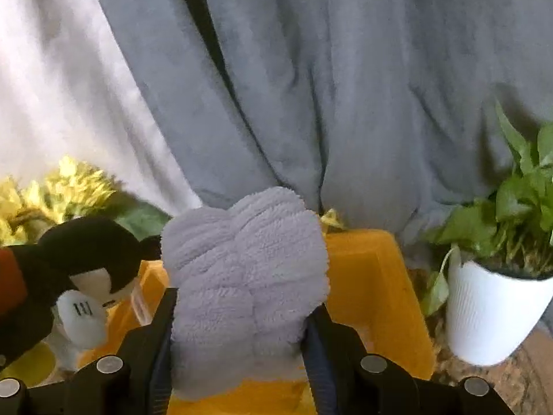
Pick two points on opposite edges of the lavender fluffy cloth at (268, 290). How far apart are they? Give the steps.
Physical size ≈ 4.6 cm
Edge pixels: (177, 298), (328, 286)
Size in pixels = √((328 - 177)² + (298 - 286)²) = 151 px
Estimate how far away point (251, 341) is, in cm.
9.4
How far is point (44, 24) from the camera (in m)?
0.35
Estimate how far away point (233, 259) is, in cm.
10.8
